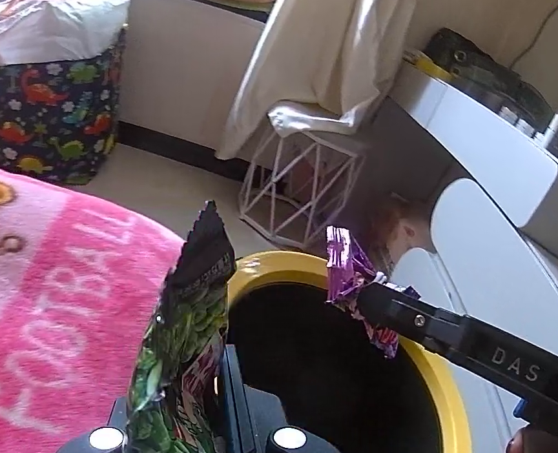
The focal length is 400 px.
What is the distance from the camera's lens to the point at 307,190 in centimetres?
141.5

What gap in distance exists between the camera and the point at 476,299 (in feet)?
2.143

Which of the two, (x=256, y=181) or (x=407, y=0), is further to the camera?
(x=256, y=181)

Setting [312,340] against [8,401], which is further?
[312,340]

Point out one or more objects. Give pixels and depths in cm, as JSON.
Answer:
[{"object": "dinosaur-print fabric basket", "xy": [45, 117], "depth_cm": 96.3}, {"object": "crumpled purple foil wrapper", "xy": [349, 279], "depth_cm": 20.7}, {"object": "crinkled green foil snack packet", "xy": [177, 375], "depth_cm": 7.7}]

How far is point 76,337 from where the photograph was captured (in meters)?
0.242

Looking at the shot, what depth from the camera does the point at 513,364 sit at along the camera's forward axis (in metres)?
0.119

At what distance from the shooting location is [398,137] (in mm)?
1445

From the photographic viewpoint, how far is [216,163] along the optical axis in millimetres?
1549

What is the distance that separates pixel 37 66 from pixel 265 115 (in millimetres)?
727

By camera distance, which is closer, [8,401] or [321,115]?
[8,401]

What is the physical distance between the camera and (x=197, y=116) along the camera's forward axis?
57.20 inches

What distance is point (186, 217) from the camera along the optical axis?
50.63 inches

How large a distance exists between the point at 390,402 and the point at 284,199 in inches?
47.95

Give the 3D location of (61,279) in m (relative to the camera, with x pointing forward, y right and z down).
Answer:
(0.272, -0.167, 0.039)

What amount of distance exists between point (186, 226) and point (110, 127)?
425 millimetres

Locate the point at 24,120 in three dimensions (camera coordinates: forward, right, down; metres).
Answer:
(0.953, -0.712, -0.330)

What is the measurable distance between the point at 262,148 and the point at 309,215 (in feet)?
0.926
